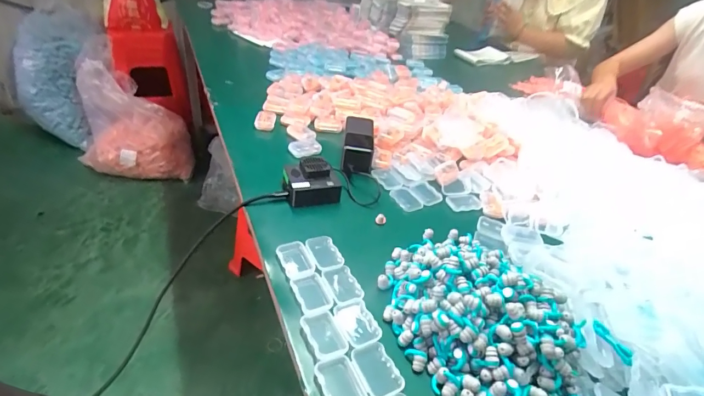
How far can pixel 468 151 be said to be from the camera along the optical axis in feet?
2.438

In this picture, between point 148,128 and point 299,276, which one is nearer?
point 299,276

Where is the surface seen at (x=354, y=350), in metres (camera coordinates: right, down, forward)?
(0.003, 0.157, 0.404)

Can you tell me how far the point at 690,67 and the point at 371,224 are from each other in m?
1.042

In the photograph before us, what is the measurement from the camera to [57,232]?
154.5 centimetres

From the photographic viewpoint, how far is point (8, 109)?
2101mm

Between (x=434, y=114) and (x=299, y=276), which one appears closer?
(x=299, y=276)

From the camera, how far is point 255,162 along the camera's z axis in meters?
0.795

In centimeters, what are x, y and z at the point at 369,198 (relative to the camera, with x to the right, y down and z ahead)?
(2.8, 0.1, 62.8)

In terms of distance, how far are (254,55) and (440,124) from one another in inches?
30.21

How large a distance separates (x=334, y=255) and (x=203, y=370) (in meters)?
0.797

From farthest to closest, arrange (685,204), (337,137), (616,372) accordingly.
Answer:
(337,137), (685,204), (616,372)

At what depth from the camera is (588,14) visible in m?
1.291

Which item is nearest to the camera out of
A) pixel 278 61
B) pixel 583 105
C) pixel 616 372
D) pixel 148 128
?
pixel 616 372

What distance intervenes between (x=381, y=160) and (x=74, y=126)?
2.014 metres

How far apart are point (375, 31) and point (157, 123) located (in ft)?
3.910

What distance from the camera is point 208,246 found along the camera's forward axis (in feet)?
5.451

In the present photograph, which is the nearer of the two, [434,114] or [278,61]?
[434,114]

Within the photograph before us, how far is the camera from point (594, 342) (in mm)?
401

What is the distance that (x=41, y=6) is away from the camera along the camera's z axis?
6.953 ft

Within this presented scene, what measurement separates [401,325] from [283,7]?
143.2 cm

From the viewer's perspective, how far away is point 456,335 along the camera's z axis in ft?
1.294

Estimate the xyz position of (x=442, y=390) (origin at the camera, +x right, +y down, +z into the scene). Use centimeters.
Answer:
(8.7, 18.5, 37.9)
